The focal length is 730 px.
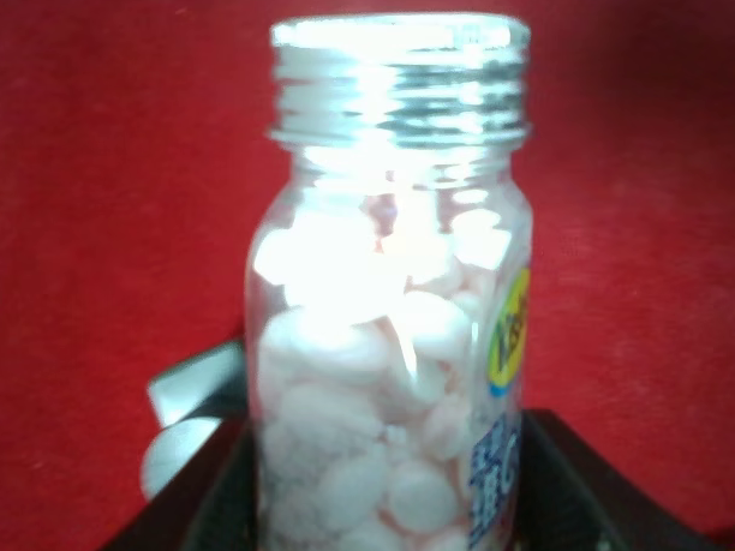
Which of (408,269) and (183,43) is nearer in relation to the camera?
(408,269)

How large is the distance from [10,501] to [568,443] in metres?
0.34

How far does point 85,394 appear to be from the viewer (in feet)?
1.17

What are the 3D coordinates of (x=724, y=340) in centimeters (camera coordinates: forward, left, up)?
(33.6, -16.2, -2.9)

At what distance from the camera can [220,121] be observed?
13.56 inches

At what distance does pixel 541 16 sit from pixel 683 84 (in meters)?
0.07

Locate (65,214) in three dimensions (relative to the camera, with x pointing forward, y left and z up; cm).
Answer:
(35.1, 14.4, 2.9)

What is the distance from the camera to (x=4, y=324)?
1.169 feet

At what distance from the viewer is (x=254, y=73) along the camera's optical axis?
1.124ft

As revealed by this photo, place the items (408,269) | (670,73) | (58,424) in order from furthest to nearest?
(58,424) > (670,73) > (408,269)

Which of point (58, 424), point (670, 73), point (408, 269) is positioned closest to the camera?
point (408, 269)

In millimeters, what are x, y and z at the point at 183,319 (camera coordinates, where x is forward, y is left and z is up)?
(350, 88, -21)

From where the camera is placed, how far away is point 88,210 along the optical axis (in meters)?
0.35

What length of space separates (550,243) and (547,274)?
0.58 inches

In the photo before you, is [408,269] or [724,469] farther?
[724,469]

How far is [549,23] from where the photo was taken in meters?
0.33

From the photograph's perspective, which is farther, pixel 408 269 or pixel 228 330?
pixel 228 330

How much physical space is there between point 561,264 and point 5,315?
266 mm

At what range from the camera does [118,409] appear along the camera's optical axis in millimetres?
355

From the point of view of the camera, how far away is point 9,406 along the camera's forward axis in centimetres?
35.8

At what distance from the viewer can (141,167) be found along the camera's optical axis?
1.142 feet

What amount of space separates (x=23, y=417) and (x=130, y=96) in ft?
0.54

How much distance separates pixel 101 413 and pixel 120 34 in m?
0.18
